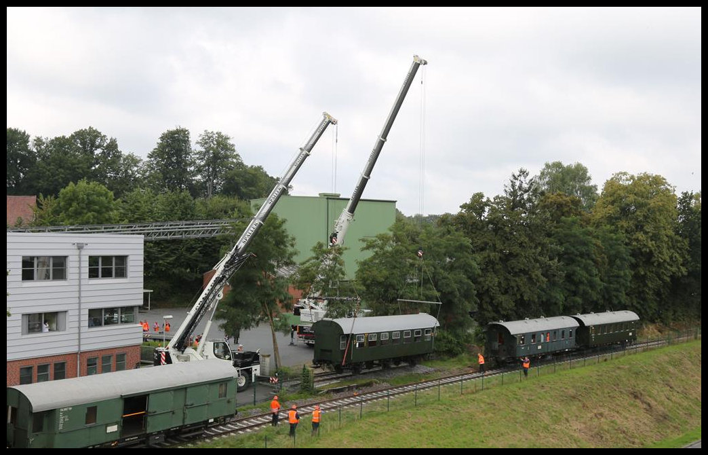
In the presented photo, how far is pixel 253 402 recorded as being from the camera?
28875 mm

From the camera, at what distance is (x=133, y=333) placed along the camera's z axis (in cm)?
3269

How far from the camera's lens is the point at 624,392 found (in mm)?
38469

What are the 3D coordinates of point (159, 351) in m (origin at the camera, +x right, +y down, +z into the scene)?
(-8.97, 5.69, 29.70)

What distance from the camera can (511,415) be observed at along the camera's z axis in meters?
31.1

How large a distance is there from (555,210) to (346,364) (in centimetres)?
4068

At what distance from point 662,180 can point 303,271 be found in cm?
4360

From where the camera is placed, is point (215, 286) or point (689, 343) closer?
point (215, 286)

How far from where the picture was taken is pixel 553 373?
38.8m

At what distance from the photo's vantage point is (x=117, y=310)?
3212cm

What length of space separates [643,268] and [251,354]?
42.0 meters

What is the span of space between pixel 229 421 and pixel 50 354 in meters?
9.85

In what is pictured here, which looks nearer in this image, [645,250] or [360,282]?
[360,282]

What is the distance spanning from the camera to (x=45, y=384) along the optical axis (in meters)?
20.2

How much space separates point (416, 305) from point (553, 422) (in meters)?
11.8

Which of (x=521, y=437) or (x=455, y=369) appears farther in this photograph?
(x=455, y=369)

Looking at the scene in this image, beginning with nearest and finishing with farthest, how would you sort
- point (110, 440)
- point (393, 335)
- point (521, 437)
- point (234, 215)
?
1. point (110, 440)
2. point (521, 437)
3. point (393, 335)
4. point (234, 215)

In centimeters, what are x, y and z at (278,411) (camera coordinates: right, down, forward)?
(-301, 730, 2569)

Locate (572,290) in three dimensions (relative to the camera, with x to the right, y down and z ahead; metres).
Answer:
(17.79, 5.10, 52.50)

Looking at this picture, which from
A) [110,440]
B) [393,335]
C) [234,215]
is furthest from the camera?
[234,215]

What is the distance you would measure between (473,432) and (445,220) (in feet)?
66.6

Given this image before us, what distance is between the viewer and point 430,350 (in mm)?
38250

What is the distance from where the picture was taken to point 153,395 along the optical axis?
2177cm
